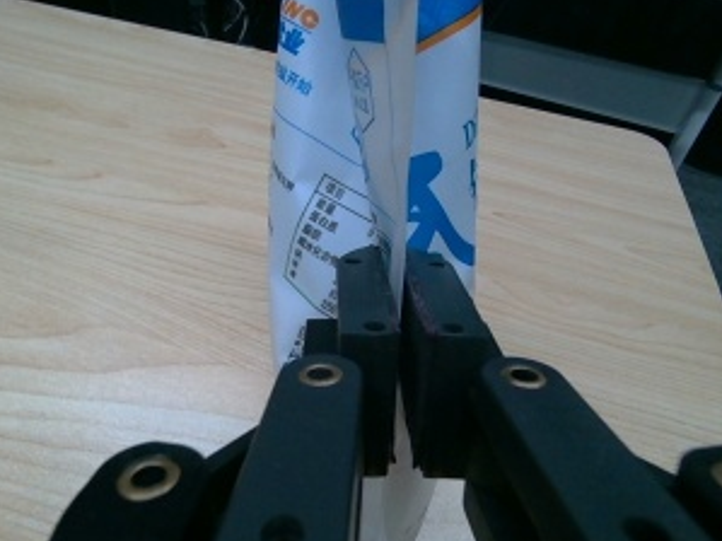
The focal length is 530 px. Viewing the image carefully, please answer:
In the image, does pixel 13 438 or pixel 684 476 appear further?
pixel 13 438

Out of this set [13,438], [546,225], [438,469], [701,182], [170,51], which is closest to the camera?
[438,469]

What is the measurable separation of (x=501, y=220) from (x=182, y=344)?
0.617 ft

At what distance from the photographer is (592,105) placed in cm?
147.8

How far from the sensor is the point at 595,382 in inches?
8.66

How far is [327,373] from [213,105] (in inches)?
13.52

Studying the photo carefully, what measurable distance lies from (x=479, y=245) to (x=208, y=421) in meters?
0.17

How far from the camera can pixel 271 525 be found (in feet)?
0.16

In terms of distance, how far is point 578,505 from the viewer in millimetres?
50

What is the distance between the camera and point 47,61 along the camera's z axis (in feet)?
1.31

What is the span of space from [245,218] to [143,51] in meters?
0.25

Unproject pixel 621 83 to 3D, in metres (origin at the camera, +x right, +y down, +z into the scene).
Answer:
(0.698, -0.501, 1.422)

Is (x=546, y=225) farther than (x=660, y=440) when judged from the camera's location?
Yes

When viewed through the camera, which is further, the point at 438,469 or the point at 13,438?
the point at 13,438

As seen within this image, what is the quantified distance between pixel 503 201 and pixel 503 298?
0.09 metres

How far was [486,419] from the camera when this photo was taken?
0.07 m

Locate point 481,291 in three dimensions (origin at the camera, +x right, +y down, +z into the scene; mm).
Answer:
(58, 10, 256)

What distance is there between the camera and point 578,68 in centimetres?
144.5

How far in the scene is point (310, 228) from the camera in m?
0.13

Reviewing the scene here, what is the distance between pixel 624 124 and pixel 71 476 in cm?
164.1

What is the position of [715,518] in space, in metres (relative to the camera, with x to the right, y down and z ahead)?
(0.036, 0.025, 0.053)

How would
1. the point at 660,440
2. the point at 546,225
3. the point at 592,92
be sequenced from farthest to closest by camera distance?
1. the point at 592,92
2. the point at 546,225
3. the point at 660,440

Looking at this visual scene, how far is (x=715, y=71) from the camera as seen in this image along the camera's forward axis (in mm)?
1327
